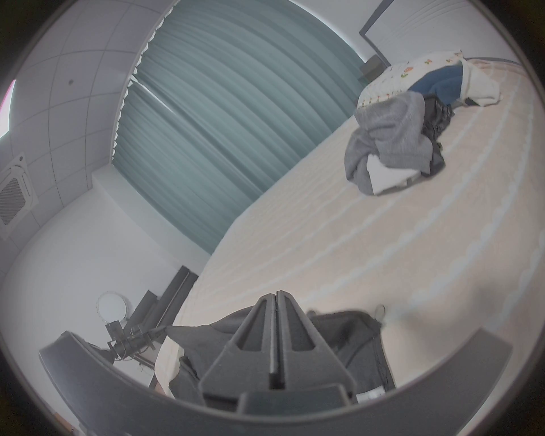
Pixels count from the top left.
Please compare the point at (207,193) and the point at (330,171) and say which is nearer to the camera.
point at (330,171)
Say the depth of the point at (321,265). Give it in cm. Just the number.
25.8
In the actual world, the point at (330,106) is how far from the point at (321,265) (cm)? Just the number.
143.6
